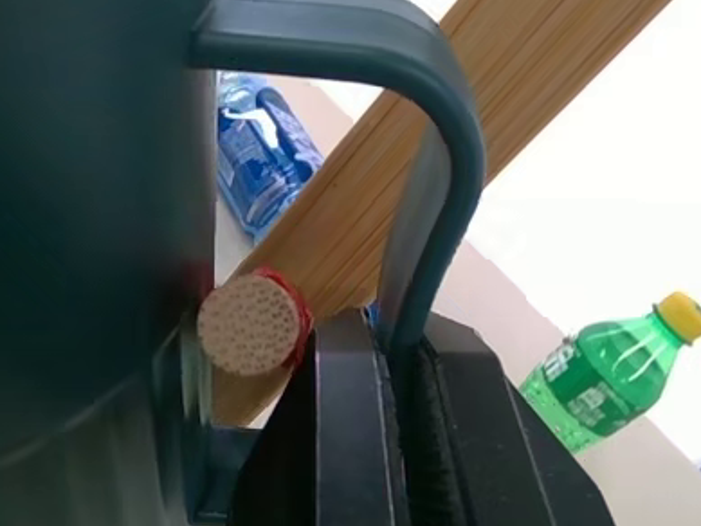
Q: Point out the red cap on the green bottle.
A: The cap on the green bottle is yellow, not red.
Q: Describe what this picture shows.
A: Black gripper jaws are at the curved handle of a dark teal object, with a wood-grained plank-like piece, a round speckled tan end with a red edge, a blue-labelled plastic bottle and a green bottle with a yellow cap around it.
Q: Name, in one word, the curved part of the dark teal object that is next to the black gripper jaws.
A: Handle
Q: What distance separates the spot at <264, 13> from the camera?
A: 6.5 centimeters
